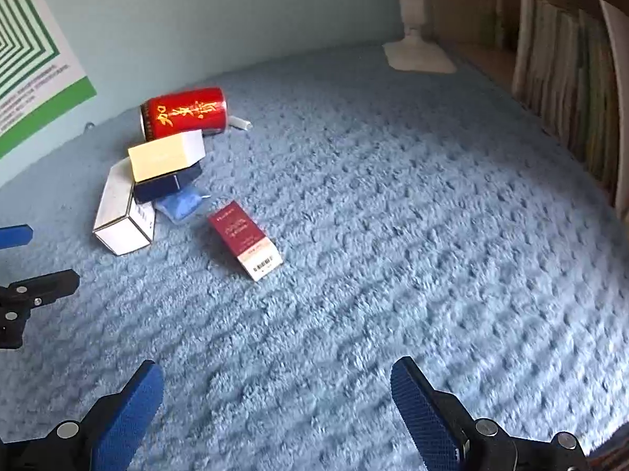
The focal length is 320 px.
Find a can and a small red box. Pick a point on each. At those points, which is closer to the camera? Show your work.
Can: pixel (195, 109), depth ≈ 36.7 cm
Small red box: pixel (236, 227), depth ≈ 28.5 cm
Comparison: 28.5 < 36.7
Answer: small red box
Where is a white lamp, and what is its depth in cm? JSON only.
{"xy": [413, 53], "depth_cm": 45.6}
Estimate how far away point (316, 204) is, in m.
0.318
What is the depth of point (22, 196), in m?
0.516
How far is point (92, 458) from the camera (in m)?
0.064
